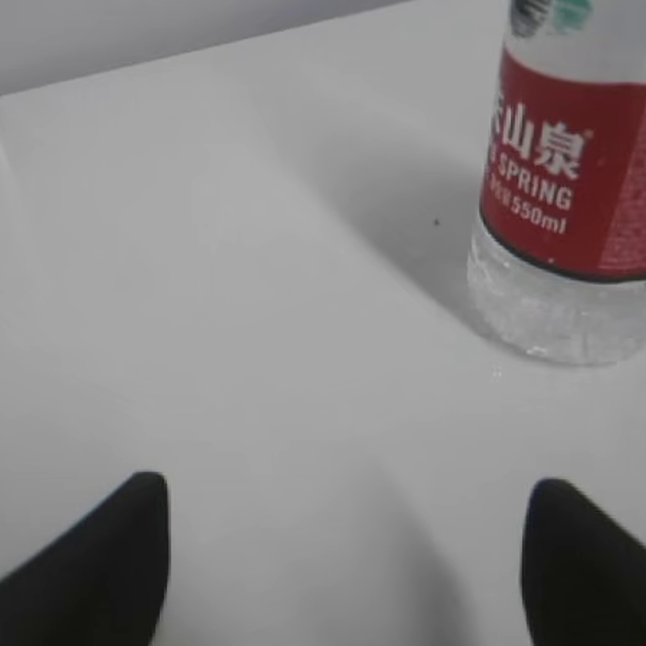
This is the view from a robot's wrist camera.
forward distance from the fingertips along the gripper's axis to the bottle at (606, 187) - 4.3 centimetres
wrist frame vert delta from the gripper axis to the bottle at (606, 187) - 4.8 centimetres up
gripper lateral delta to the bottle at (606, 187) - 5.1 centimetres right
